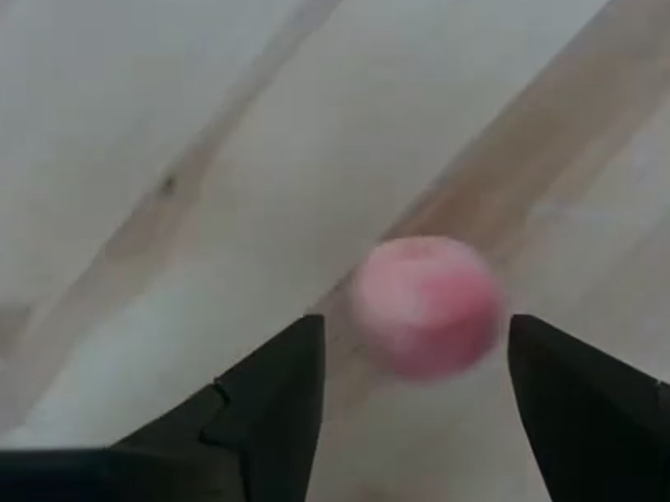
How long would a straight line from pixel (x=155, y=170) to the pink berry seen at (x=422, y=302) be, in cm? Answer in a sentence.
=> The Euclidean distance from pixel (x=155, y=170) to the pink berry seen at (x=422, y=302) measures 6.9 centimetres.
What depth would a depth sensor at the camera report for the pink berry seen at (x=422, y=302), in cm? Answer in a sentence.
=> The pink berry seen at (x=422, y=302) sits 12.1 centimetres from the camera.
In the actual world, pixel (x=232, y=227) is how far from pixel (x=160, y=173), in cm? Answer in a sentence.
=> The 3D distance between pixel (x=232, y=227) and pixel (x=160, y=173) comes to 2.1 centimetres.
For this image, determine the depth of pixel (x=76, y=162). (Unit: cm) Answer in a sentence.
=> The range from the camera to pixel (x=76, y=162) is 12.7 centimetres.
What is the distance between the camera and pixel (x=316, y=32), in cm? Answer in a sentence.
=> From the viewpoint of this photo, pixel (x=316, y=32) is 11.6 centimetres away.
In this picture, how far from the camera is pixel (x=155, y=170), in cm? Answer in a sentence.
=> Pixel (x=155, y=170) lies at roughly 12.7 centimetres from the camera.
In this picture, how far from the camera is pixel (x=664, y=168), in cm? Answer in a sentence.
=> Pixel (x=664, y=168) appears at a camera distance of 12.0 centimetres.
